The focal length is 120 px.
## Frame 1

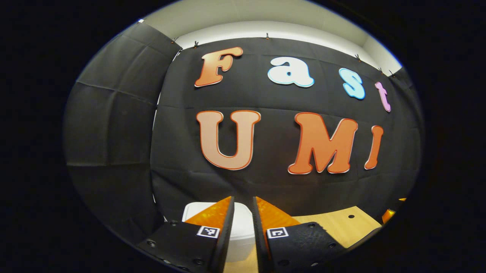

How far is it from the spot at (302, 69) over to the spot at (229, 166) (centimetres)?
75.9 cm
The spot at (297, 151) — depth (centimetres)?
54.5 cm
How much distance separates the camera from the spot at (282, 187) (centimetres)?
58.1 cm
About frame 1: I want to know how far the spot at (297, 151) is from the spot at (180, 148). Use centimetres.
66.3 cm
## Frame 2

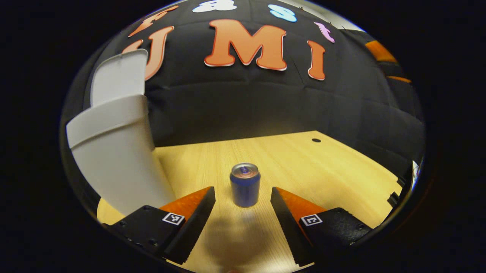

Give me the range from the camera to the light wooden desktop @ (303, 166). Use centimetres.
37.4 cm
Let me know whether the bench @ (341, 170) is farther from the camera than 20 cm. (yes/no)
Yes
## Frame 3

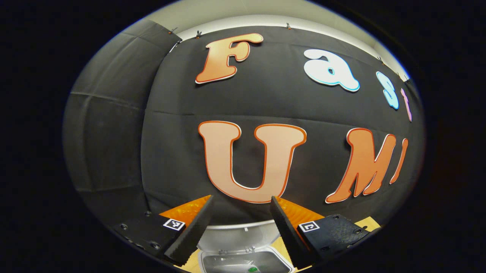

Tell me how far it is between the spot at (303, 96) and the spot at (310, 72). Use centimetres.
10.8 cm
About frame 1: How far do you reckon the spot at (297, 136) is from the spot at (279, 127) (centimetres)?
10.2 cm
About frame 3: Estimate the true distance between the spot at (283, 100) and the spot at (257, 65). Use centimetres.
15.1 cm
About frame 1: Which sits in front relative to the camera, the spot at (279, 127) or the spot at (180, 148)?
The spot at (279, 127)
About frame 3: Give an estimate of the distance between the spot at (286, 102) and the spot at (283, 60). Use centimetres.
17.1 cm
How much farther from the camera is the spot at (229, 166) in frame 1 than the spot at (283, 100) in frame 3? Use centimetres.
33.9 cm
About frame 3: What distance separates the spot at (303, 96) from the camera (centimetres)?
27.8 cm
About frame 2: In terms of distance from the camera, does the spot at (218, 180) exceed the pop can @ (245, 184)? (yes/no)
Yes
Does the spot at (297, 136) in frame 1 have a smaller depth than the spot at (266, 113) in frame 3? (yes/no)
No
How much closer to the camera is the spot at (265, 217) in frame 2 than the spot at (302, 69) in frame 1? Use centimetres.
33.5 cm
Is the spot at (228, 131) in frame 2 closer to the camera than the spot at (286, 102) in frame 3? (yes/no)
No
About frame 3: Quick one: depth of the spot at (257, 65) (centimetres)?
30.3 cm
